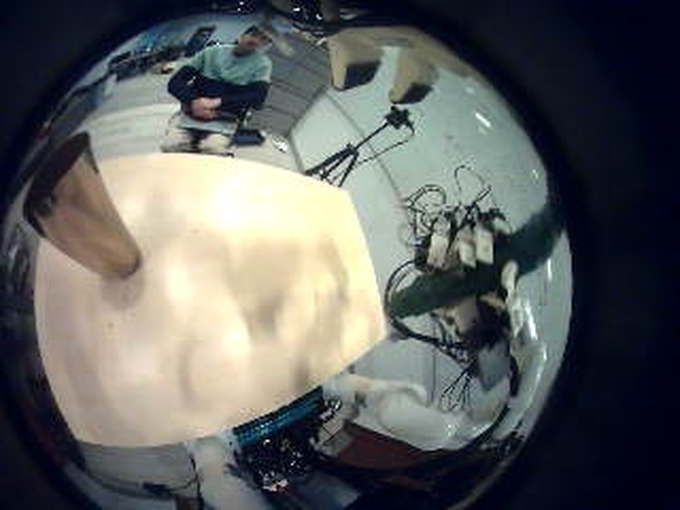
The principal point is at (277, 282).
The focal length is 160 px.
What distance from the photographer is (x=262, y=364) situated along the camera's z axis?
362 mm

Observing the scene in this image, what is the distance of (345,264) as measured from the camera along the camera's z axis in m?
0.603

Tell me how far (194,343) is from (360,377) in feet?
1.642

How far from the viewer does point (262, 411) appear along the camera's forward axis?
1.094ft

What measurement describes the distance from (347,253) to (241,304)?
0.483 meters

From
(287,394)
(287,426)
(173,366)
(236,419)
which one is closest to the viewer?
(173,366)

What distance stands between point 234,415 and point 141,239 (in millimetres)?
459

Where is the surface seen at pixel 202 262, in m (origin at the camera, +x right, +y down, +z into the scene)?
(-0.177, -0.047, 0.339)

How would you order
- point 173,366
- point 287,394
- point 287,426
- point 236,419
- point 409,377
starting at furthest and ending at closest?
point 409,377, point 287,426, point 287,394, point 236,419, point 173,366

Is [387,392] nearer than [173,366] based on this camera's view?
No

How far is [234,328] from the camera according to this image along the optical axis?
34.9 centimetres

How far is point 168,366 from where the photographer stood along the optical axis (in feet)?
0.850

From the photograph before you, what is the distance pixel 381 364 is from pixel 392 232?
3.489ft

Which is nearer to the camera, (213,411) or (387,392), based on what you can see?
(213,411)

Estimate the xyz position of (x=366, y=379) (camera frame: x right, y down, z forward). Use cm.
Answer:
(26.9, 30.3, 41.4)

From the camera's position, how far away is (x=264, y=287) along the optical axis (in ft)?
1.332

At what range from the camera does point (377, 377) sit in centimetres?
114.0

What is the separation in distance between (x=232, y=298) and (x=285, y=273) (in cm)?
16.8

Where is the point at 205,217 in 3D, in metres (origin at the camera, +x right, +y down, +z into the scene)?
(-0.190, -0.164, 0.358)

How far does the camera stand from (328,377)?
0.455 meters

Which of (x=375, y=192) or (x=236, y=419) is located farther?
(x=375, y=192)

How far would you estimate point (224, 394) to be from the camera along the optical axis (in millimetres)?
301

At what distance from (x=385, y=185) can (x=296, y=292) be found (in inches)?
45.56
